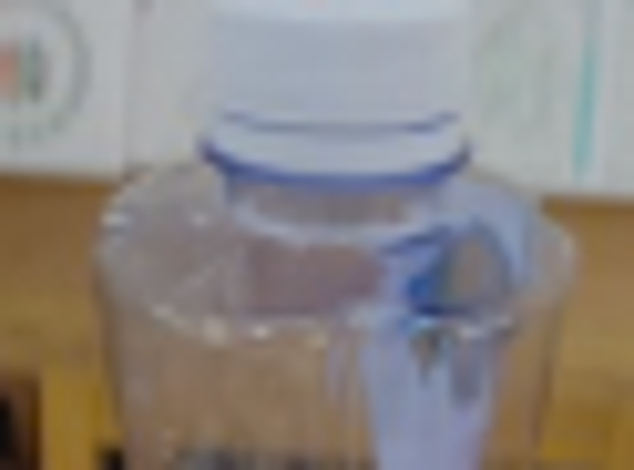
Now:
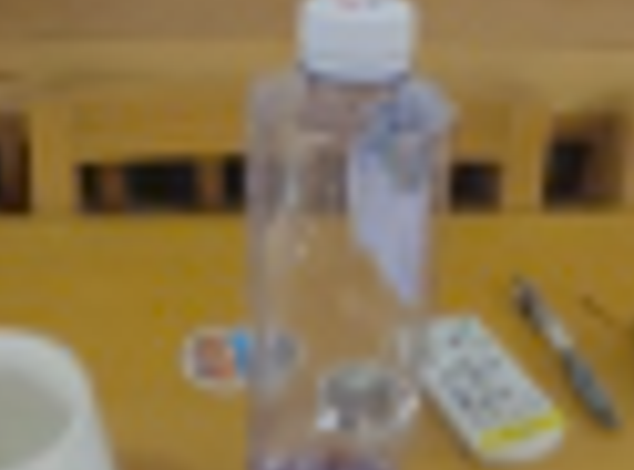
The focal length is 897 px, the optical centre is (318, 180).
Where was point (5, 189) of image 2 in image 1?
[20, 457]
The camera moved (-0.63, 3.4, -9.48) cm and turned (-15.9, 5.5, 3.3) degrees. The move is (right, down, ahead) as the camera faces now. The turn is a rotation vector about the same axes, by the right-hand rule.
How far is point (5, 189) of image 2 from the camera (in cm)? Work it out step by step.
Match in image 1: (20, 457)
Lens distortion: too large to triangulate
Depth by eye: about 65.8 cm
